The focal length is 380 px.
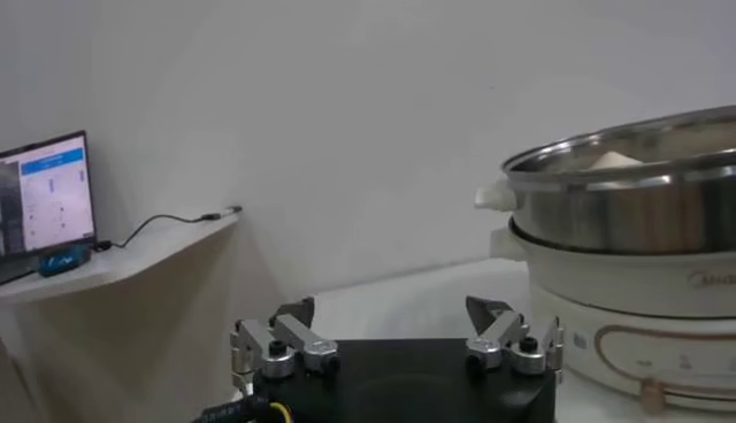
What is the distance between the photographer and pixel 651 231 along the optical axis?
0.285 metres

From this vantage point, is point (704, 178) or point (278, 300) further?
point (278, 300)

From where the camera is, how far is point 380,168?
75.2 cm

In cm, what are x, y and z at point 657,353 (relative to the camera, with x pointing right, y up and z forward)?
(23.3, -10.9, 30.3)

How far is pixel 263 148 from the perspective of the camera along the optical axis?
77.1 cm

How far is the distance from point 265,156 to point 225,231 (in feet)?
0.623

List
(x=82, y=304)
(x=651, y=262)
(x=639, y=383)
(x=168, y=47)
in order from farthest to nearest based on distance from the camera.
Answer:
1. (x=82, y=304)
2. (x=168, y=47)
3. (x=639, y=383)
4. (x=651, y=262)

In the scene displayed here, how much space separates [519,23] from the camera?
662 millimetres

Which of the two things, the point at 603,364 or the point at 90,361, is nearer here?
the point at 603,364

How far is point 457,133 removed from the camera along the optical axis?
0.718 metres

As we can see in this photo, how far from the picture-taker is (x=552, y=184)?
335mm

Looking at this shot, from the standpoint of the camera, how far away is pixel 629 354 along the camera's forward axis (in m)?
0.318

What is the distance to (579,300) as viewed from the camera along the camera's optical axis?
0.352 meters

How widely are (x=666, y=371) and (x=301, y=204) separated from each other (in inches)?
25.00

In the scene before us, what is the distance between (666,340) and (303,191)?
62.9 centimetres

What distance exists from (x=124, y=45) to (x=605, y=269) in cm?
90.6

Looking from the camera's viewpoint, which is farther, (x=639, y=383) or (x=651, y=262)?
(x=639, y=383)

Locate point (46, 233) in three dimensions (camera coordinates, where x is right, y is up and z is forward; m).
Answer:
(-0.677, -0.034, 0.791)

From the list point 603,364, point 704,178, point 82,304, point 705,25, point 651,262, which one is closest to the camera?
point 704,178

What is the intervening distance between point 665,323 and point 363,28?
0.637 m

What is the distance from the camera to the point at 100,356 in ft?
3.115

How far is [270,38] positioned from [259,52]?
3.4 cm

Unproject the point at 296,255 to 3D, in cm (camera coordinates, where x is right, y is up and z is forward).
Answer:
(-15.5, -8.2, 81.9)
